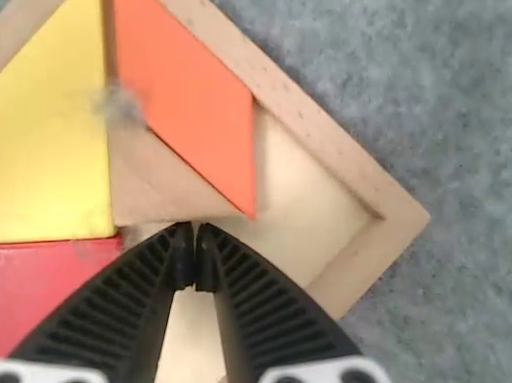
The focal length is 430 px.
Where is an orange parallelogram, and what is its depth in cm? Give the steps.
Pixel: (182, 98)
Edge pixels: (149, 125), (216, 57)
Size in the image = √((216 - 149)² + (125 - 57)²) = 95 px
True size ≈ 2.5 cm
Depth = focal length · true size / size in the image = 430 · 2.5 / 95 = 11.3 cm
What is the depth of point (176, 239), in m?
0.115
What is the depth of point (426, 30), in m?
0.127
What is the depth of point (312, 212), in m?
0.126
